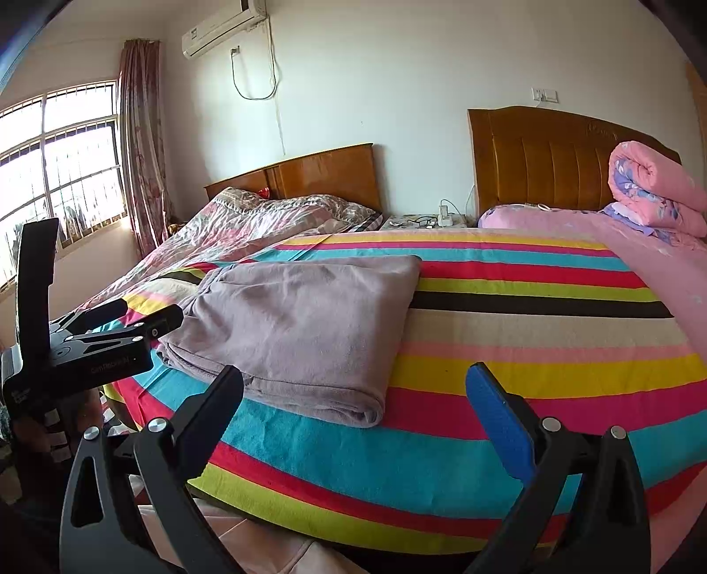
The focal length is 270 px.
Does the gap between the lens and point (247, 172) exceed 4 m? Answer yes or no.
No.
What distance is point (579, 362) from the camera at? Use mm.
Approx. 197 mm.
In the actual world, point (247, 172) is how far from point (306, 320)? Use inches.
Approx. 79.3 in.
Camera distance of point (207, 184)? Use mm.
Approx. 2049 mm.
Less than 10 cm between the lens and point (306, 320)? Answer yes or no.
No.
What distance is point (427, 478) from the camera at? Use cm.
Approx. 15.1 cm.
